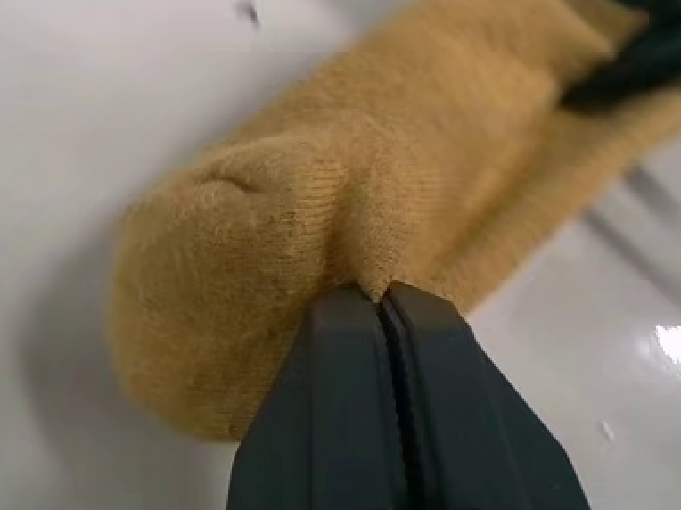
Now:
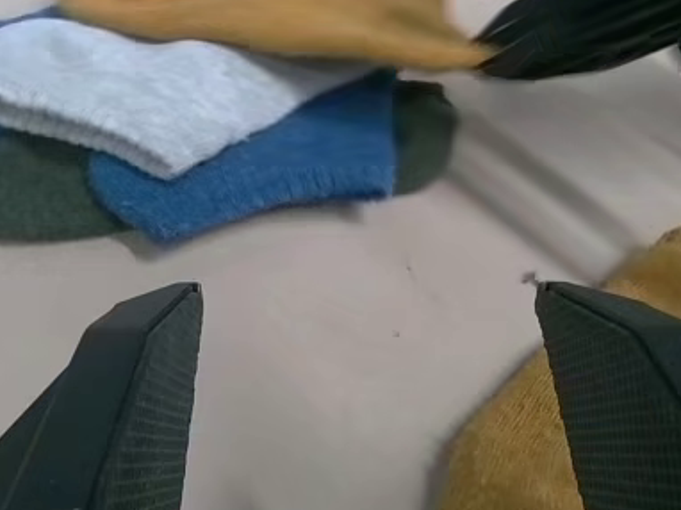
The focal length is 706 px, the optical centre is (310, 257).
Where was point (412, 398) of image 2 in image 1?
[81, 140]
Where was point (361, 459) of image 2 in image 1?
[4, 202]
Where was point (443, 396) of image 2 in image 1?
[118, 139]
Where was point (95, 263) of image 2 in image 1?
out of view
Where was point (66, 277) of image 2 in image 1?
out of view
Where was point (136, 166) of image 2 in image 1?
out of view
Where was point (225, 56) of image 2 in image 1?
out of view
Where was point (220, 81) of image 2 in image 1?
out of view
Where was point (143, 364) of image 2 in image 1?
on the gripper
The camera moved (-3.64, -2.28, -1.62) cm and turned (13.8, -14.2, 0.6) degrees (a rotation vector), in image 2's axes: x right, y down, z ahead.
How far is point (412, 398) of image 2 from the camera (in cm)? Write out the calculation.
Match in image 1: (81, 140)
Lens distortion: small
Without the rotation = (81, 140) rotated by (-13.8, 14.2, -0.6) degrees = (265, 315)
Shift in x = 265 - 412 = -147 px
Pixels from centre = 265 - 310 = -45 px
Depth = (focal length * move right - pixels from centre * move ahead) / shift = (706 * (-3.64) - (-45) * (-1.62)) / (-147) = (-2569.84 - 72.9) / (-147) = -2642.74 / (-147) = 18.0 cm
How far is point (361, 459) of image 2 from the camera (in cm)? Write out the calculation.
Match in image 1: (4, 202)
Lens distortion: small
Without the rotation = (4, 202) rotated by (-13.8, 14.2, -0.6) degrees = (194, 374)
Shift in x = 194 - 361 = -167 px
Pixels from centre = 194 - 310 = -116 px
Depth = (focal length * move right - pixels from centre * move ahead) / shift = (706 * (-3.64) - (-116) * (-1.62)) / (-167) = (-2569.84 - 187.92) / (-167) = -2757.76 / (-167) = 16.5 cm
